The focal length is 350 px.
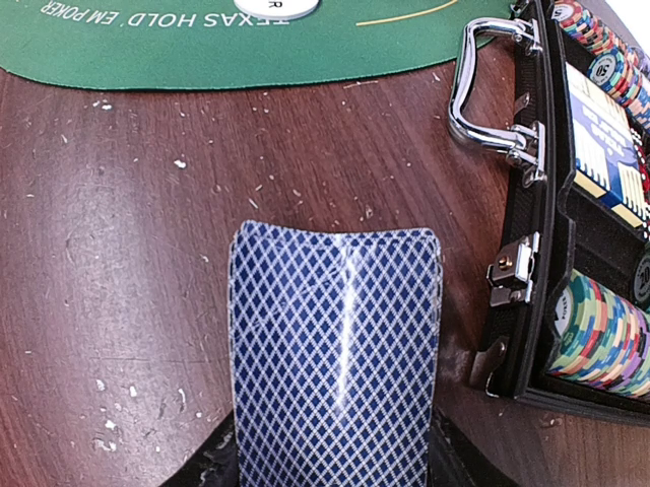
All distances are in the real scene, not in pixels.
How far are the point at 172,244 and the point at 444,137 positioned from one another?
12.5cm

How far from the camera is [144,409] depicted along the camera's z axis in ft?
0.324

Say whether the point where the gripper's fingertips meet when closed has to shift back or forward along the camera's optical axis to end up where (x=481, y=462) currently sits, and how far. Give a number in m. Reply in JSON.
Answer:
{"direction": "back", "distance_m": 0.033}

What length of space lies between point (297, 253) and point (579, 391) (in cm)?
11.7

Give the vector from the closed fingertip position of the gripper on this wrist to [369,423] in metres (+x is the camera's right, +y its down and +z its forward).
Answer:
(0.008, -0.008, -0.012)

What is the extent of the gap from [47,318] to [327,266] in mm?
110

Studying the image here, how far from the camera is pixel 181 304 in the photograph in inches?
4.37

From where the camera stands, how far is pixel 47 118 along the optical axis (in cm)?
11.7

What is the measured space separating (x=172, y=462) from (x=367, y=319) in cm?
8.7

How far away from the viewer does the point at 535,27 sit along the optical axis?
0.151 metres

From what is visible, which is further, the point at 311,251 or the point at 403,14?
the point at 403,14

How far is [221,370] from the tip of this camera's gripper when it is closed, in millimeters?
43

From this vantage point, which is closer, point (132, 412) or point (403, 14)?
point (132, 412)

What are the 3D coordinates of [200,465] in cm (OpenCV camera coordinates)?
(-2.9, 5.0, 6.2)

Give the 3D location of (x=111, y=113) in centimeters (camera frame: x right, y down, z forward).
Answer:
(-9.6, -5.6, 12.4)

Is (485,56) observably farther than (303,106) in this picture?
Yes

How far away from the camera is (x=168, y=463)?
0.311ft

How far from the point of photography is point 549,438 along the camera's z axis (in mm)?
121

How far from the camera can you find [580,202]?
0.135 metres

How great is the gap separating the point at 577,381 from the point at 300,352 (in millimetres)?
104

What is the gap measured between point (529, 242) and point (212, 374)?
4.74 inches

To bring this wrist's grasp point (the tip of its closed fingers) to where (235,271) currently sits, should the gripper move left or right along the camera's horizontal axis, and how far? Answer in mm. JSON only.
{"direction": "left", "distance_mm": 26}

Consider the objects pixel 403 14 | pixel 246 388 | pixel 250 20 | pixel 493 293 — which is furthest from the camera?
pixel 403 14

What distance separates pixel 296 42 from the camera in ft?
0.482

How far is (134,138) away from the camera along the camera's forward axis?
12.3cm

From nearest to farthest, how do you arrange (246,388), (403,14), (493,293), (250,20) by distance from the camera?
(246,388)
(493,293)
(250,20)
(403,14)

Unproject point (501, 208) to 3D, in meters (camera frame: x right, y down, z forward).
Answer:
(0.079, -0.015, 0.146)
